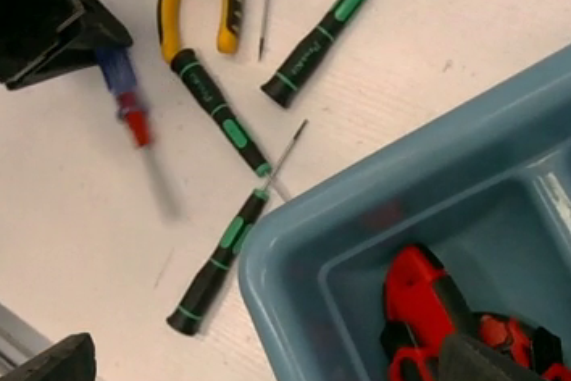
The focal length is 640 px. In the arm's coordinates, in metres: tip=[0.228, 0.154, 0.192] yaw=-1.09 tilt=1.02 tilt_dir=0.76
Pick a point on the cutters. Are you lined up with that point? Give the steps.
Cutters: at (416, 297)
Where the gripper would land, going straight down: (411, 338)
Offset right in the picture ≈ 0.003 m
Offset up in the picture ≈ 0.020 m
Picture right, in the arm's axes = (cos(yaw), sin(yaw)) = (cos(-1.09), sin(-1.09)) = (0.462, -0.887)
Picture up, in the arm's axes = (-sin(yaw), cos(yaw)) = (0.887, 0.462)
Move = offset right * picture right + offset up * picture up = 0.003 * (0.462, -0.887) + 0.020 * (0.887, 0.462) = (0.019, 0.007) m
Goal = tip + move = (0.228, 0.154) + (0.019, 0.007) = (0.247, 0.161) m
Length of the move = sqrt(0.019^2 + 0.007^2) = 0.02025 m
Lined up (within 0.02 m)? 0.02025 >= 0.02, so no
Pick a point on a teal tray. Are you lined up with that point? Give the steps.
Teal tray: at (305, 328)
Where the gripper would land, going straight down: (411, 338)
Offset right in the picture ≈ -0.037 m
Offset up in the picture ≈ 0.006 m
Picture right, in the arm's axes = (cos(yaw), sin(yaw)) = (cos(-1.09), sin(-1.09)) = (0.462, -0.887)
Picture up, in the arm's axes = (-sin(yaw), cos(yaw)) = (0.887, 0.462)
Move = offset right * picture right + offset up * picture up = -0.037 * (0.462, -0.887) + 0.006 * (0.887, 0.462) = (-0.012, 0.036) m
Goal = tip + move = (0.228, 0.154) + (-0.012, 0.036) = (0.216, 0.190) m
Length of the move = sqrt((-0.012)^2 + 0.036^2) = 0.038 m
Lined up (within 0.02 m)? 0.038 >= 0.02, so no
